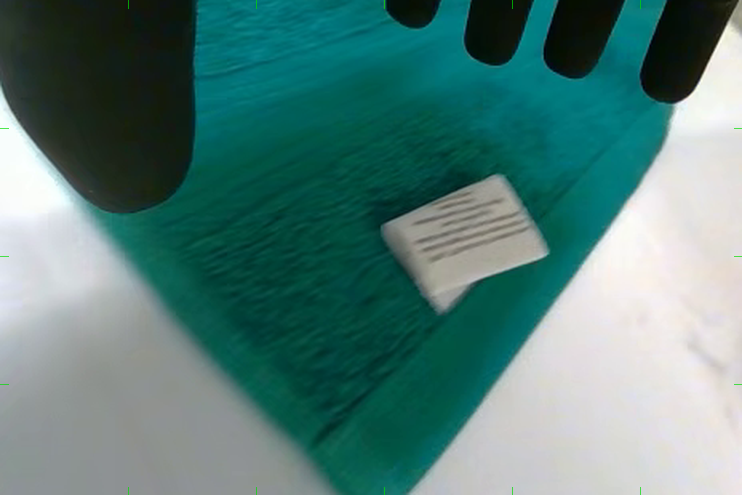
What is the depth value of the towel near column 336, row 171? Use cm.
16 centimeters
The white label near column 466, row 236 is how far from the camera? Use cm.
17 centimeters
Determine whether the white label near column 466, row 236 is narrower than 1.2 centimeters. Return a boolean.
False
